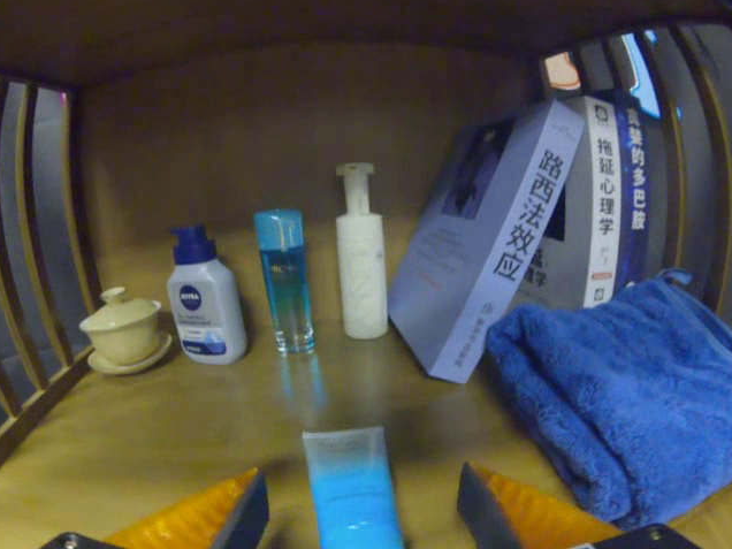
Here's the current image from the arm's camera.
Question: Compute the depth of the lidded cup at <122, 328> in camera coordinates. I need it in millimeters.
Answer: 261 mm

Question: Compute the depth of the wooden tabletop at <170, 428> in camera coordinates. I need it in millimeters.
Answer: 202 mm

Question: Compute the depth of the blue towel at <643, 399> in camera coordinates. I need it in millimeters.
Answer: 135 mm

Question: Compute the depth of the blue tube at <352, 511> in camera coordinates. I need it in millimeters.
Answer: 116 mm

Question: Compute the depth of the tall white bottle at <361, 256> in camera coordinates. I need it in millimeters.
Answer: 318 mm

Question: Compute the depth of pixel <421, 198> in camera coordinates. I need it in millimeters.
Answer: 375 mm

